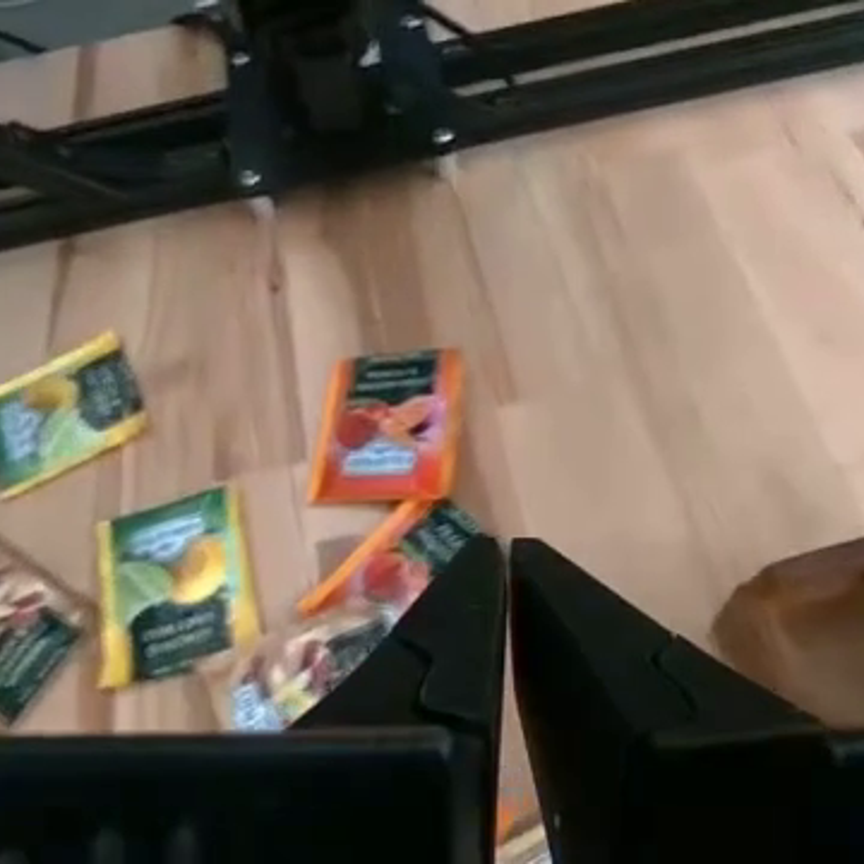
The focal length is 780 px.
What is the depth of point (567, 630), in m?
0.075
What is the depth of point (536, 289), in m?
0.387
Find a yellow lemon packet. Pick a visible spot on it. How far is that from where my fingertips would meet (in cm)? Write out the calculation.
Where the fingertips would meet: at (516, 564), depth ~ 10.9 cm
Yellow lemon packet: at (174, 572), depth ~ 32.9 cm
Forward = object depth - fingertip depth = 32.9 - 10.9 = 22.0 cm
Right of the fingertips ~ -12.4 cm
Down from the fingertips ~ 4.1 cm
Distance = sqrt(forward**2 + right**2 + down**2) = sqrt(22.0**2 + (-12.4)**2 + 4.1**2) = 25.6 cm
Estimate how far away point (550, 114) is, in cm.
43.7
